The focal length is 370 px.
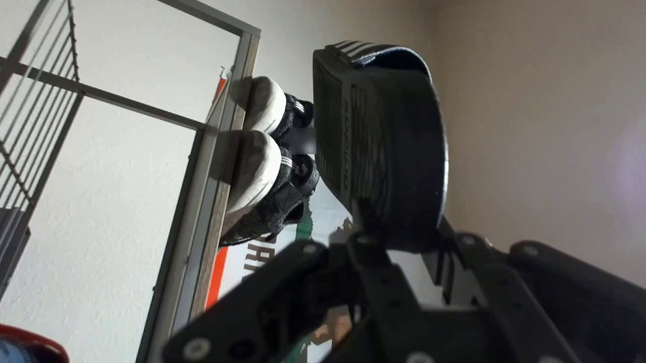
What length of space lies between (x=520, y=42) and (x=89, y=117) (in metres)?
1.730

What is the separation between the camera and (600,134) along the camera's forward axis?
128.8 cm

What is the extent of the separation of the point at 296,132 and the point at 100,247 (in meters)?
0.711

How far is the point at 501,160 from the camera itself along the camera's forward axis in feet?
5.274

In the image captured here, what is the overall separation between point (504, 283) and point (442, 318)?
0.065 ft

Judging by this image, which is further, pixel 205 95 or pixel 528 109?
pixel 528 109

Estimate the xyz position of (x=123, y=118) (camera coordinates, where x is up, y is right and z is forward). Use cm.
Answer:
(18.1, -57.1, 104.6)

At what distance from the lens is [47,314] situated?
0.815 m

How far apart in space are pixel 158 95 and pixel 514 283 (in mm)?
1211

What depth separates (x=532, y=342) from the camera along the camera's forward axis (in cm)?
7.4

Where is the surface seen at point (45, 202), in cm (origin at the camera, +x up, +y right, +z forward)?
(-4.9, -66.9, 88.6)

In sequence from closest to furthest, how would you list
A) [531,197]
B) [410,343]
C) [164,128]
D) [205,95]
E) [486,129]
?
[410,343]
[164,128]
[205,95]
[531,197]
[486,129]

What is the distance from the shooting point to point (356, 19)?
5.767 ft

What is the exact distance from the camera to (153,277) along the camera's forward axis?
3.097 ft

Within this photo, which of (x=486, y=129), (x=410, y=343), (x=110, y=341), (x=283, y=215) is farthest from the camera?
(x=486, y=129)

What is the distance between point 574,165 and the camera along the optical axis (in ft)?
4.397

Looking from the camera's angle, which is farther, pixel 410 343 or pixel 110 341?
pixel 110 341

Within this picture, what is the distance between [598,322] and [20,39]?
455 mm

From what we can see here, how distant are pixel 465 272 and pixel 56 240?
102.2 cm

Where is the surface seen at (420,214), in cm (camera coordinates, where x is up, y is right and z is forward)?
(-1.2, 3.5, 13.8)

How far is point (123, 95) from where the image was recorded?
1.081m

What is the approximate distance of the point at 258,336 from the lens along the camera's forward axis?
86 mm

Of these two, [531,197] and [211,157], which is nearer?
[211,157]
